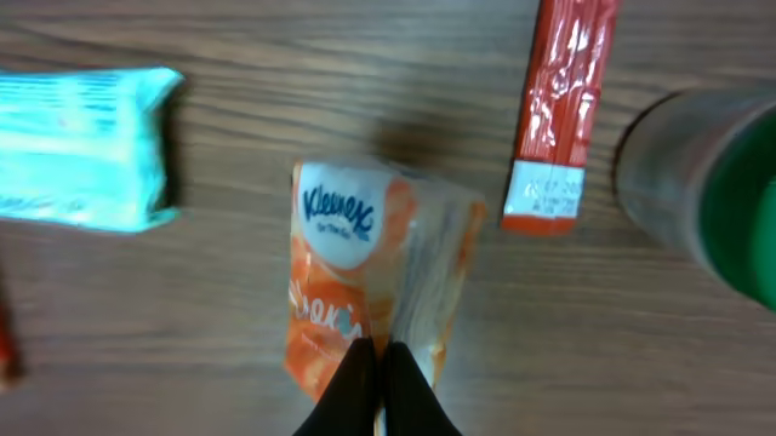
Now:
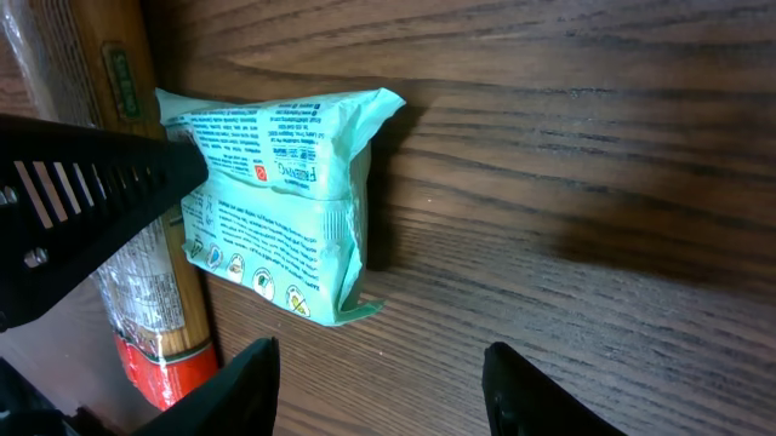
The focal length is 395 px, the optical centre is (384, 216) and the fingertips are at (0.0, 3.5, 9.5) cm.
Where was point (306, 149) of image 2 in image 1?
[105, 104]
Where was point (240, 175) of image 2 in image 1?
[42, 125]
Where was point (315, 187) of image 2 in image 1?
[116, 129]
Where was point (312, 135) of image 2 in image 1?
[110, 94]
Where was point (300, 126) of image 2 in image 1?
[98, 88]
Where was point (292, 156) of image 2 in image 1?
[94, 110]
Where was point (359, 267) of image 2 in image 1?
[161, 181]
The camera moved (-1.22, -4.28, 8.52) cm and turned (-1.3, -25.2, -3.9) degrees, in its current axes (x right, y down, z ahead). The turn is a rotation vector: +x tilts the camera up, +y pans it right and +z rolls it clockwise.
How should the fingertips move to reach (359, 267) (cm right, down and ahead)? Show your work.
In image 1: (161, 181)
Lens distortion: small
Corrected for the turn = (161, 181) rotated by (1.3, 25.2, 3.9) degrees = (357, 169)
Shift in y = 169 − 267 = -98 px
Pixels from centre = 169 − 216 = -47 px
Depth = (focal length × move down − pixels from centre × move ahead) / shift = (395 × (-4.28) − (-47) × 8.52) / (-98) = (-1690.6 − (-400.44)) / (-98) = -1290.16 / (-98) = 13.2 cm
Right of the camera = (x − centre x) × depth / focal length = (359 − 384) × 13.2 / 395 = -0.8 cm
Down from the camera = (y − centre y) × depth / focal length = (267 − 216) × 13.2 / 395 = 1.7 cm
From the fingertips = (right, down, depth) − fingertips = (-0.8, 1.7, 13.2) − (0.0, 3.5, 9.5) = (-0.8, -1.8, 3.7) cm
Would closing now pinch that exact spot? no
